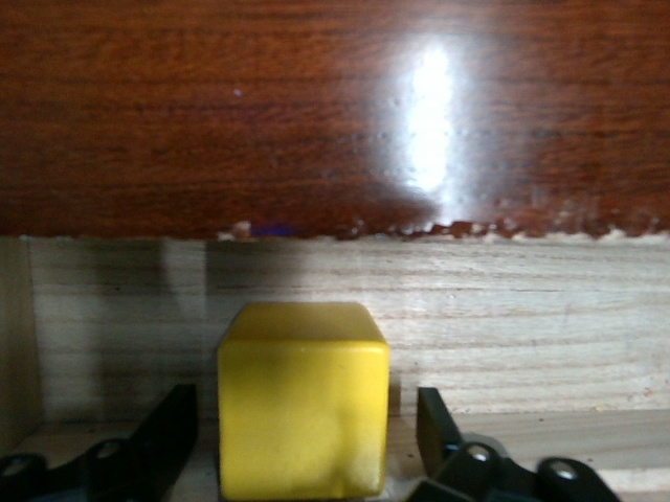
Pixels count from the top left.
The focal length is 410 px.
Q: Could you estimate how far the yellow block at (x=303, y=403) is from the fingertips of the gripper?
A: About 4.9 centimeters.
